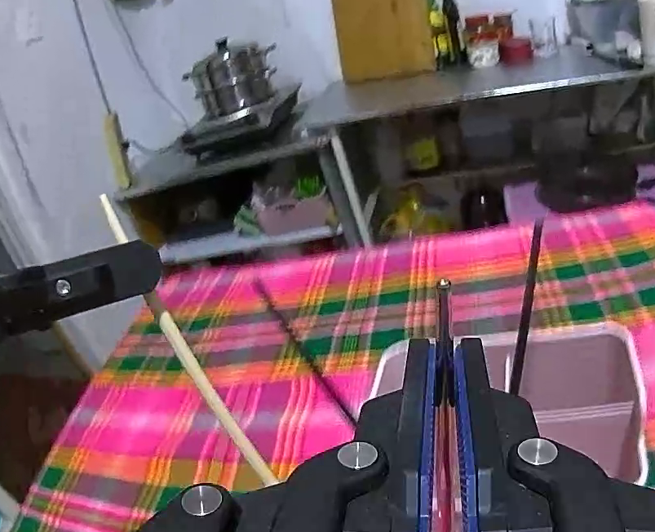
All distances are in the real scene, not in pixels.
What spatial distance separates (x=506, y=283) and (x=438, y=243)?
0.138 metres

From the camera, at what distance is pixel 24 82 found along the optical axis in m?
1.171

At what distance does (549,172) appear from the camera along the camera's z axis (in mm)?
1399

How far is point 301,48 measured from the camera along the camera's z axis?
1.632 m

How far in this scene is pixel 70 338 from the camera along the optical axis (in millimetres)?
1466

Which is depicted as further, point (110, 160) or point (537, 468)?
point (110, 160)

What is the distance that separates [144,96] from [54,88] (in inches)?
16.53

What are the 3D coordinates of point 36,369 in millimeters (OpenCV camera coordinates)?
(-1409, 496, 2064)

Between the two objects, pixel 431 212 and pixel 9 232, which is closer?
pixel 9 232

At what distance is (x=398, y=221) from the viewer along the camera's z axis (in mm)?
1656

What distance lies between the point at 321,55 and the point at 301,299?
1.237 meters

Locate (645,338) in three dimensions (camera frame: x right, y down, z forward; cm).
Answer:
(29.0, 7.3, 39.4)

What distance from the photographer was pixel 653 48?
38.06 inches

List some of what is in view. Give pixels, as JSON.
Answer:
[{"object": "thin dark red chopstick", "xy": [444, 335]}, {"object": "pink utensil basket", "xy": [593, 401]}]

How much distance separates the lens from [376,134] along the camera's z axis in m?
1.572

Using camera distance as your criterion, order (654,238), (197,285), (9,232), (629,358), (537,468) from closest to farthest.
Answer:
(537,468) → (629,358) → (654,238) → (197,285) → (9,232)

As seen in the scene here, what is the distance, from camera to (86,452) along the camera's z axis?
0.524 meters

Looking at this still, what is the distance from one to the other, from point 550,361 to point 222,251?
1346 mm
